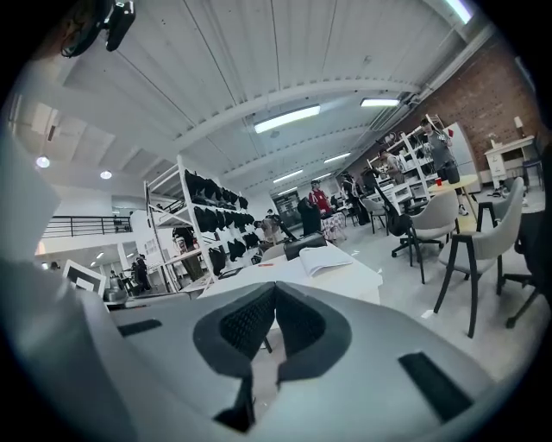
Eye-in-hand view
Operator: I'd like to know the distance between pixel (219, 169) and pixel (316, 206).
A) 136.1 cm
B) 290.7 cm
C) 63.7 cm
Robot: B)
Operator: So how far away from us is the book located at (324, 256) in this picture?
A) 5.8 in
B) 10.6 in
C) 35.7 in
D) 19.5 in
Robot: D)
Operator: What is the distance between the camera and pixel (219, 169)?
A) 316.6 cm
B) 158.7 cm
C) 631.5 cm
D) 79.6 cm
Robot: A)
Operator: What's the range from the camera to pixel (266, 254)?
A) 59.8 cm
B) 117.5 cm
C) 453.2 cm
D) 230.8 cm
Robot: B)
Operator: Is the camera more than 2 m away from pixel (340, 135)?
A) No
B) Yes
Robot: B)
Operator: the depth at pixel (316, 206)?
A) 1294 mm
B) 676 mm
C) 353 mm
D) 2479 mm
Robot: A)
